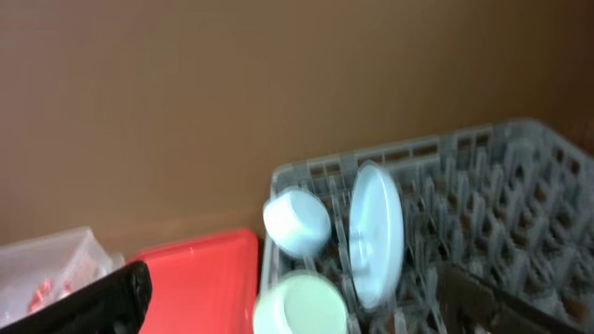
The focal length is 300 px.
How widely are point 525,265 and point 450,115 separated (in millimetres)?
281

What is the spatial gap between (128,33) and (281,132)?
0.304 meters

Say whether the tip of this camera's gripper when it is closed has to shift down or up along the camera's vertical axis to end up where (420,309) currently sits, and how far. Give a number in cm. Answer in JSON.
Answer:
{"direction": "down", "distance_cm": 16.0}

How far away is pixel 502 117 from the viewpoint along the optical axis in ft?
1.852

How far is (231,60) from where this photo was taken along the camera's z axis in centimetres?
50.9

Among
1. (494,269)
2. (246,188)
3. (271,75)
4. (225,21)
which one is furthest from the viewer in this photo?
(246,188)

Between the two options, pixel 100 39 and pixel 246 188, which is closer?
pixel 100 39

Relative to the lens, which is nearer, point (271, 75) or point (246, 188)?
point (271, 75)

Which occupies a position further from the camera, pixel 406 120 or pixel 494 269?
pixel 406 120

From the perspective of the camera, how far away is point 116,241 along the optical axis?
714 mm

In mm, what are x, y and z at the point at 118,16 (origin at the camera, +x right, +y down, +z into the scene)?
(-278, -237, 471)

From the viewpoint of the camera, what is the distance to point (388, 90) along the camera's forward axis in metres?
0.537

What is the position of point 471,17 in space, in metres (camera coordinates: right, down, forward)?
(0.278, -0.234, 0.468)

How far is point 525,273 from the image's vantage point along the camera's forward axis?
0.400m

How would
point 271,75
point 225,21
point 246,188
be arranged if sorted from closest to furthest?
point 225,21, point 271,75, point 246,188

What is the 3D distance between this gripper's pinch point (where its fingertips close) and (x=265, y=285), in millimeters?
332

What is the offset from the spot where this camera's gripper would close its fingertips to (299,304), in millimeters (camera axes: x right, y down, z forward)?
(6, 124, 248)

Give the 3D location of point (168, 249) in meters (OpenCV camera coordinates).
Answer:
(-0.262, 0.173, 0.627)

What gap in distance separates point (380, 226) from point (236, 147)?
33.6 cm

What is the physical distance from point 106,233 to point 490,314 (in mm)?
867

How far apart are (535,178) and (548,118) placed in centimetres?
15.4

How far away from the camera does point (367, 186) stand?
446 millimetres

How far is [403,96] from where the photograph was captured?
54.4cm

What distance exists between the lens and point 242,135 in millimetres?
591

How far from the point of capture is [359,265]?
46.3 centimetres

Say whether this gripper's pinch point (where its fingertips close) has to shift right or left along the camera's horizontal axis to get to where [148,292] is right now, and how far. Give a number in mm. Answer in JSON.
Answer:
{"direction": "left", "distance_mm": 46}

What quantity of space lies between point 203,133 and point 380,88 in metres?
0.344
